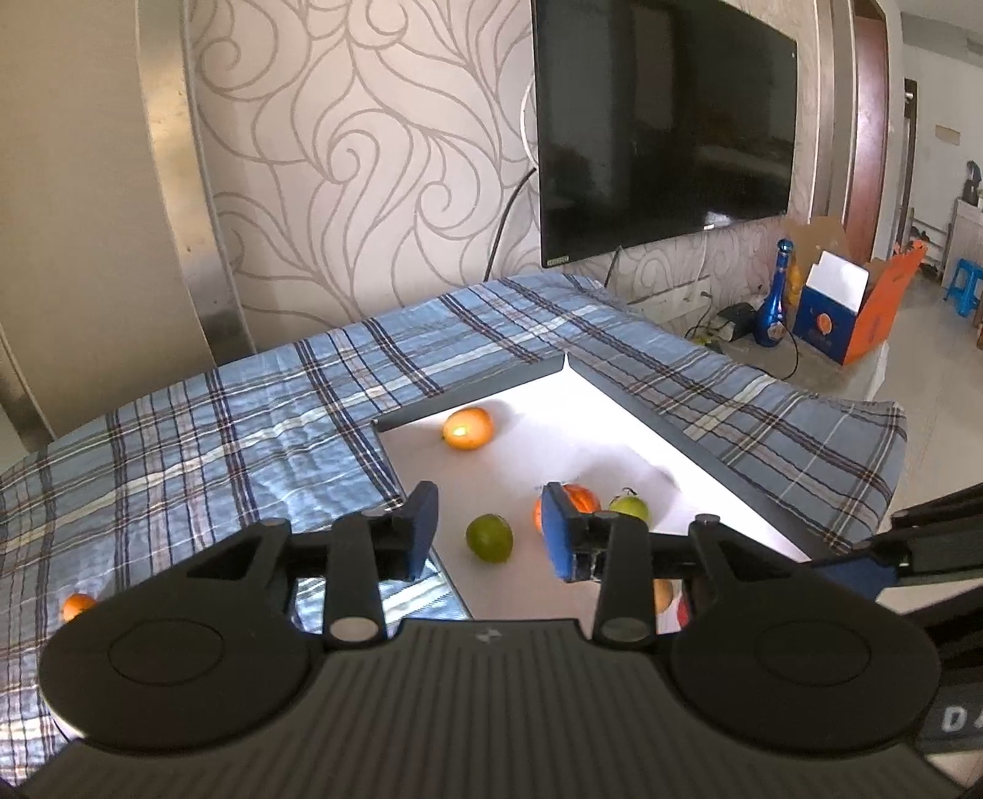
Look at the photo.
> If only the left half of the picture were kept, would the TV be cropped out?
yes
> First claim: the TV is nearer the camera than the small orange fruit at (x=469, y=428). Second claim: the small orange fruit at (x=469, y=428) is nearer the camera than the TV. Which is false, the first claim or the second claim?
the first claim
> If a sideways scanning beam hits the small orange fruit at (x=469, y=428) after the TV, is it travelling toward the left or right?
left
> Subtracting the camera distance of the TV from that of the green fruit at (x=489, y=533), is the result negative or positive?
negative
